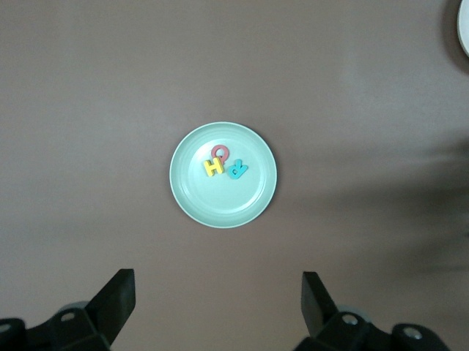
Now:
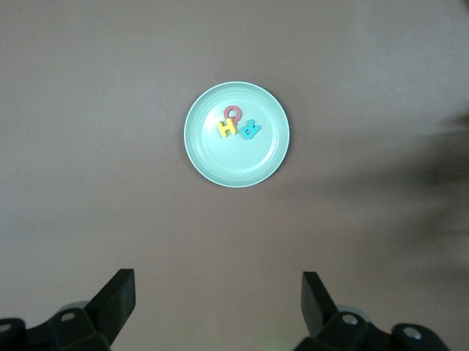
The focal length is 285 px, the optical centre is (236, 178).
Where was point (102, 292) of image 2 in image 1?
on the gripper
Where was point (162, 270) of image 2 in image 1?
[143, 310]
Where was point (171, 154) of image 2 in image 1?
[157, 191]
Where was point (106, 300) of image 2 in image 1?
on the gripper
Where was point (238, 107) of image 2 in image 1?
[226, 147]
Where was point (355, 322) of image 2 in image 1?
on the gripper
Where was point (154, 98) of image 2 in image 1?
[142, 135]
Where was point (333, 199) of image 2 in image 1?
[321, 241]
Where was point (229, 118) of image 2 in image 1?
[216, 157]
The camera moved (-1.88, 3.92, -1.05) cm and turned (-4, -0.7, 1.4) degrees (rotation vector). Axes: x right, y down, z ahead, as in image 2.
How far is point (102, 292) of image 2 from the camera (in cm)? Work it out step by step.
In image 1: it moves with the camera, so can't triangulate
Depth ≈ 12.3 cm
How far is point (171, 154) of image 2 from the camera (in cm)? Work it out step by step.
In image 1: (157, 191)
Lens distortion: small
Corrected for the turn = (157, 191) rotated by (4, 0.7, -1.4) degrees = (161, 173)
Shift in y = 173 - 154 = 19 px
Pixels from centre = 173 - 178 = -5 px
Depth = (focal length × move down - pixels from centre × move ahead) / shift = (285 × 3.92 - (-5) × (-1.05)) / 19 = (1117.2 - 5.25) / 19 = 1111.95 / 19 = 58.5 cm
